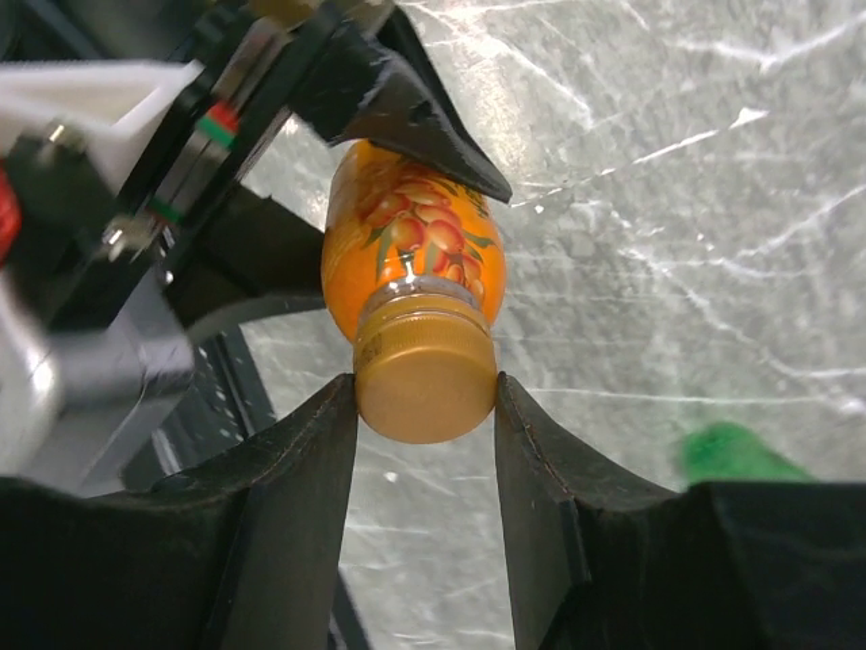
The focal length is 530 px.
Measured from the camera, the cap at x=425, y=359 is 5 inches away.
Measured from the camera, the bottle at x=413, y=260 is 6 inches away.
